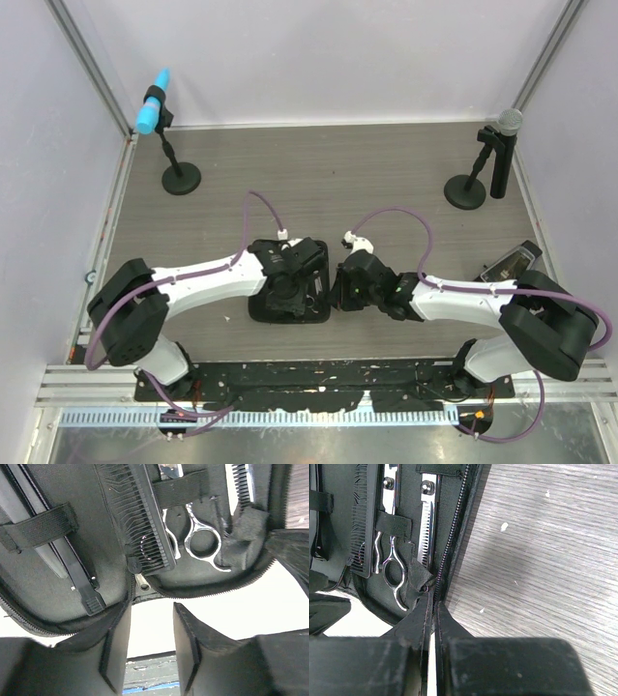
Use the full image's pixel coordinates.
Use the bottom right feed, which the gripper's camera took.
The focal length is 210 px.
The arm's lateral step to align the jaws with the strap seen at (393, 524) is 3.2 cm left.
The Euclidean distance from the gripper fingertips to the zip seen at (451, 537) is 4.9 cm.
